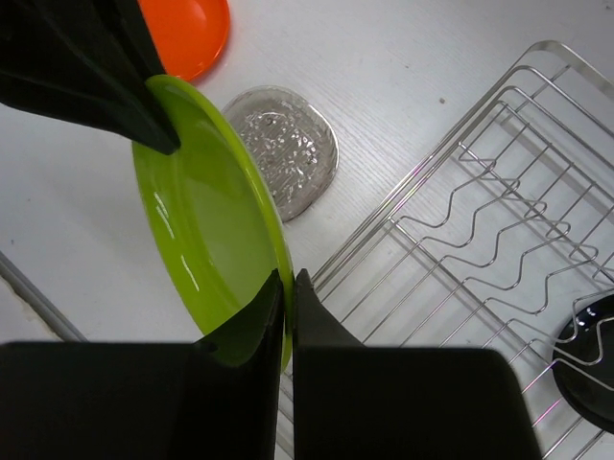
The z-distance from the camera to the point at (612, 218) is 39.7 cm.
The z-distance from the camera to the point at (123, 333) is 43.6 cm.
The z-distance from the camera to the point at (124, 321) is 43.6 cm.
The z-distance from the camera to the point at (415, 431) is 2.9 cm.
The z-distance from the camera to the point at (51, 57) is 14.6 cm.
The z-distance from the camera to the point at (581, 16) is 41.1 cm.
